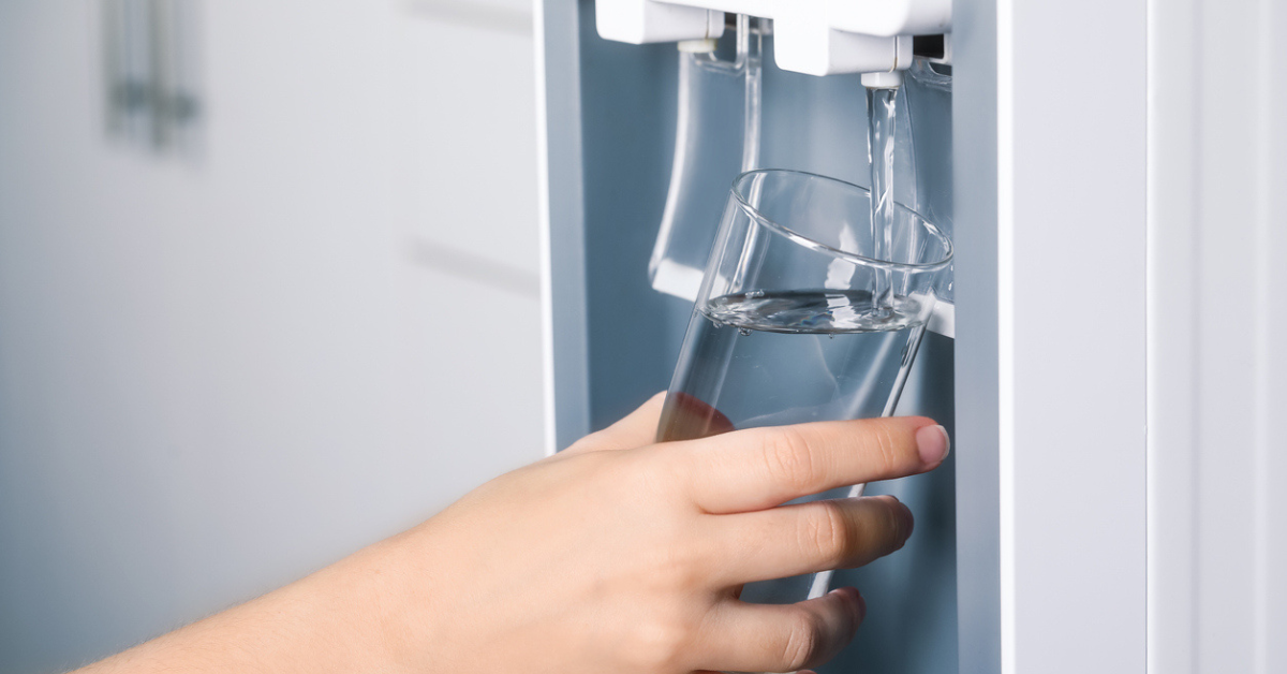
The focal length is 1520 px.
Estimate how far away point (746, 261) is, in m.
0.461
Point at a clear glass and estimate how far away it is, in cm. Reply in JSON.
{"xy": [804, 317], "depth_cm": 45.0}
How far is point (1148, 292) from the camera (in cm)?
39.4
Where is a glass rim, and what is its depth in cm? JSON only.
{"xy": [831, 249], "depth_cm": 43.5}
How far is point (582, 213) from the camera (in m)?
0.557
